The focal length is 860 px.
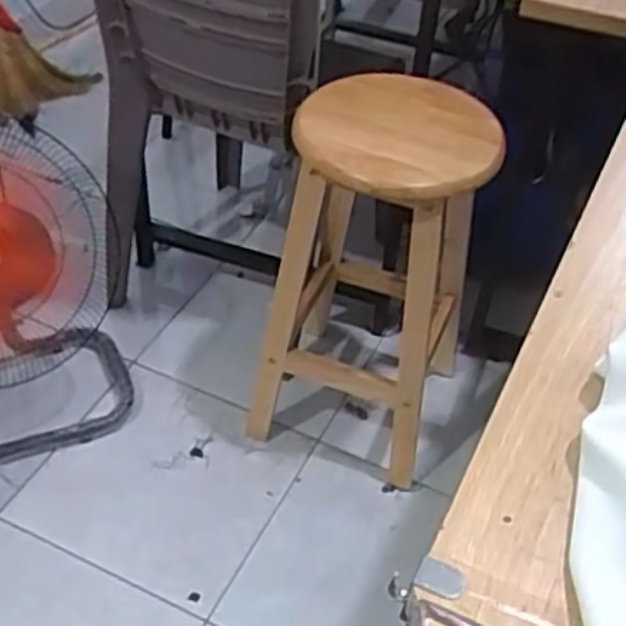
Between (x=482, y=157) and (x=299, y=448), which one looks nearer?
(x=482, y=157)

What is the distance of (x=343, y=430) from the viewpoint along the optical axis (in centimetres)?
163.6

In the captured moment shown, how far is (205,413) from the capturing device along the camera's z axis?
1.648 meters

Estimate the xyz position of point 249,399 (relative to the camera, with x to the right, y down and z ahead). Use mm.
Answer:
(-123, 167, 1651)

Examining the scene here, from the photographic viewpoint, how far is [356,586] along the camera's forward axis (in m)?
1.394

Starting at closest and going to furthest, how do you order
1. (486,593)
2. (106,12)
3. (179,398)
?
(486,593) → (106,12) → (179,398)

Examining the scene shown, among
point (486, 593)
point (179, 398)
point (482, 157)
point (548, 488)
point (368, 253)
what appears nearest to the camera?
point (486, 593)

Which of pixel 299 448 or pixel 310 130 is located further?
pixel 299 448

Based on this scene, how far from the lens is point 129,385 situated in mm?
1690

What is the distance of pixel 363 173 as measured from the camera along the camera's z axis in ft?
3.884

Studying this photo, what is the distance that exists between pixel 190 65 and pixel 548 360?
1.040m

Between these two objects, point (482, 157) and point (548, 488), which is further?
point (482, 157)

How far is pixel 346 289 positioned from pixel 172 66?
1.747ft

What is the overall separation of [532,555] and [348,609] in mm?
914

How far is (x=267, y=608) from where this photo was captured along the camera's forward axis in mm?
1359

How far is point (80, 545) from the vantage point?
1442mm

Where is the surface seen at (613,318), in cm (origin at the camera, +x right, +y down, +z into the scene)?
(23.6, 0.4, 67.7)

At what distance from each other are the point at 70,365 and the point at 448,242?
2.533ft

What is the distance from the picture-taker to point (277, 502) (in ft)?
5.003

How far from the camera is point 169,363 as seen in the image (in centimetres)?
200.8

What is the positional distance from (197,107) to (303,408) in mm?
597

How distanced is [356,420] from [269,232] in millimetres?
720

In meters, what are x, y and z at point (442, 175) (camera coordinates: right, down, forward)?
(0.177, -0.188, 1.196)
